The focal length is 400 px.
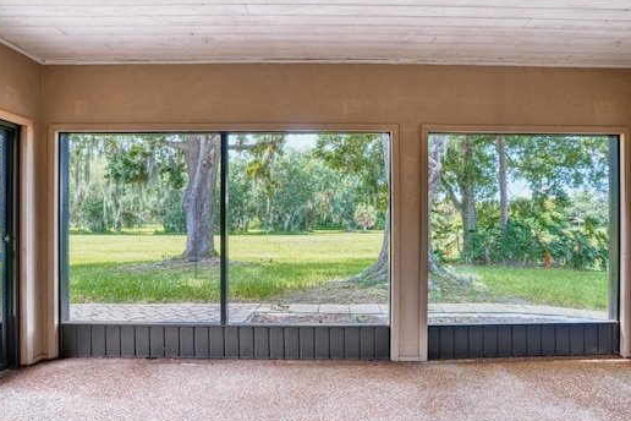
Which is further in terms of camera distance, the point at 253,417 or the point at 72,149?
the point at 72,149

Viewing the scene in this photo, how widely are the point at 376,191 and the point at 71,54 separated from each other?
2.74m

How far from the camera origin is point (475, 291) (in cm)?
347

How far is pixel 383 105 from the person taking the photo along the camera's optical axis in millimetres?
3402

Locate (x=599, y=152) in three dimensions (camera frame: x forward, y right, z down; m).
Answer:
(3.43, 2.52, -0.51)

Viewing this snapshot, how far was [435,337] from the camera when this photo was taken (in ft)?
11.0

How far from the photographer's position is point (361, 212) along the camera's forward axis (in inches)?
138

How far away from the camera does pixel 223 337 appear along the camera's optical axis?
3474mm

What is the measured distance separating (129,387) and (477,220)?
3.07 metres

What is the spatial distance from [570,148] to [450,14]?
1.72m

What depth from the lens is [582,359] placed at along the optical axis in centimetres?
326

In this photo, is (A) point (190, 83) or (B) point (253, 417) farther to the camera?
(A) point (190, 83)

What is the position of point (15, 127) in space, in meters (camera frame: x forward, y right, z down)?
(3.44, -2.43, -0.66)

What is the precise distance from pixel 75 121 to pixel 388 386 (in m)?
3.34

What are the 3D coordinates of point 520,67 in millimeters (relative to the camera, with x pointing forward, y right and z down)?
(3374, 1751, -1212)

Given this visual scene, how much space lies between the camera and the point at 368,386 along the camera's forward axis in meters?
2.86

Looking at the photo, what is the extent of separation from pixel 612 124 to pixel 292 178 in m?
2.80

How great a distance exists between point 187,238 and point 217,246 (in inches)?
10.8

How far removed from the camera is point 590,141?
135 inches

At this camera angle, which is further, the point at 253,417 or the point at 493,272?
the point at 493,272

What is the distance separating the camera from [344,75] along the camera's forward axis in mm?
3423
